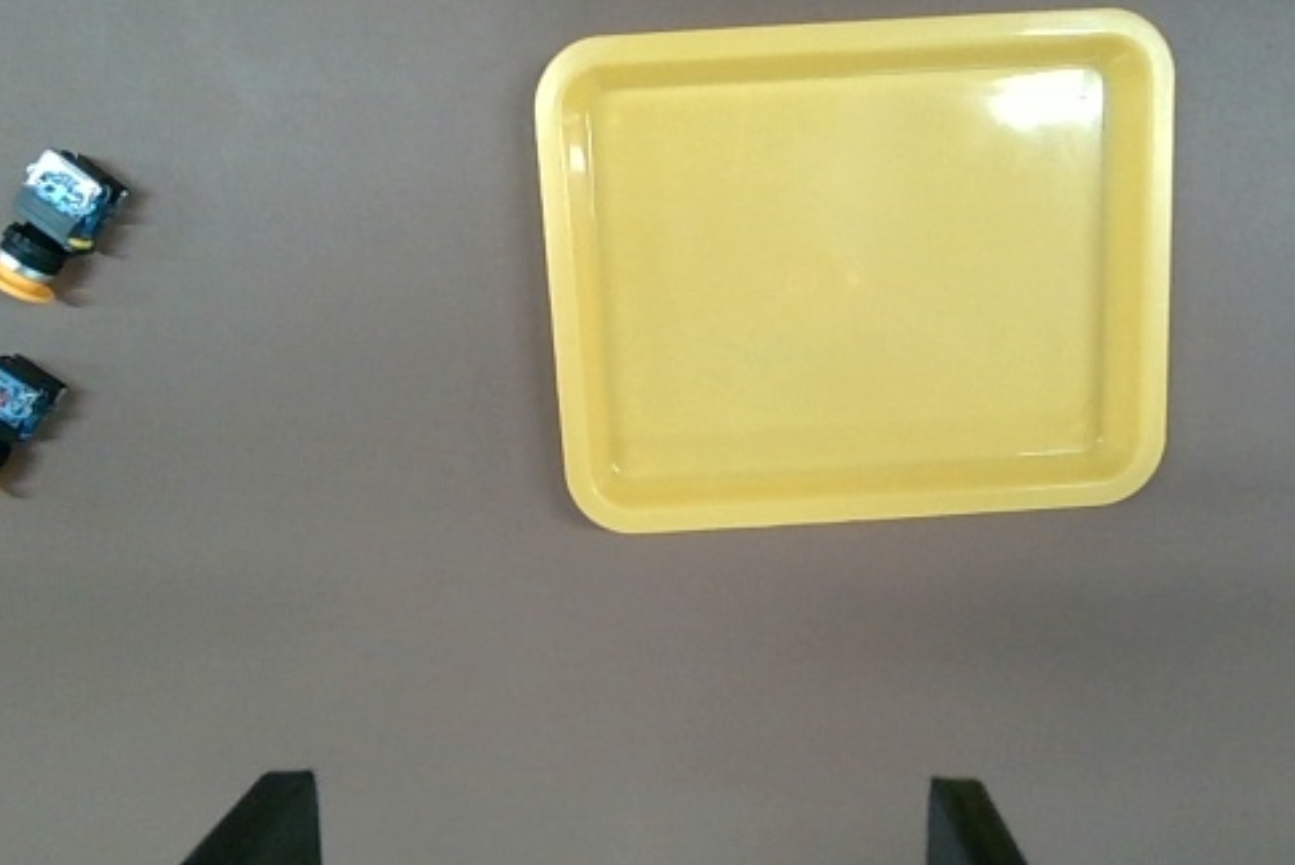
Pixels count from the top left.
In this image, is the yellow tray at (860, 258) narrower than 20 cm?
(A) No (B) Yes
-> A
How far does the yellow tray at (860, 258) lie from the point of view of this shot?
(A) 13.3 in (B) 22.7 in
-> B
